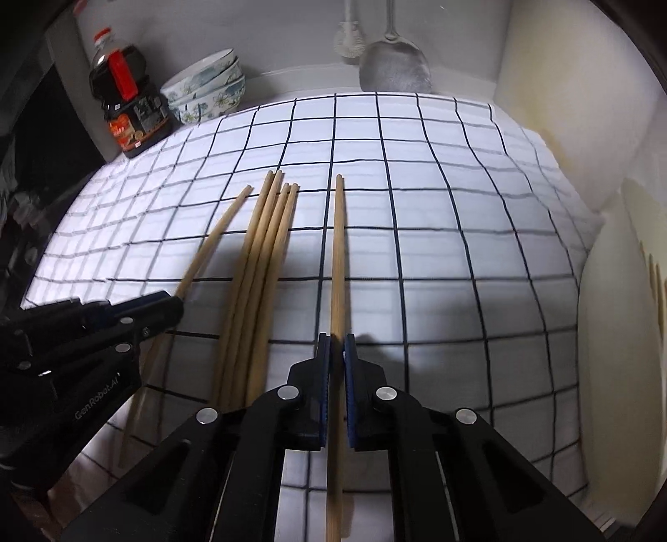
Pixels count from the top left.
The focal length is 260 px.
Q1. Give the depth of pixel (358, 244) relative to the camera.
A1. The camera is 0.161 m from pixel (358, 244).

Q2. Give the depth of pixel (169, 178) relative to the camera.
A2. The camera is 0.227 m from pixel (169, 178).

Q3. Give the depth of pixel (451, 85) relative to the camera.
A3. The camera is 0.291 m from pixel (451, 85).

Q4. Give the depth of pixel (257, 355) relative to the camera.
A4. The camera is 0.129 m from pixel (257, 355).

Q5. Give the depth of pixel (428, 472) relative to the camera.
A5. The camera is 0.046 m from pixel (428, 472).

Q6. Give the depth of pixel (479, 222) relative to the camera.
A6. The camera is 0.161 m from pixel (479, 222).

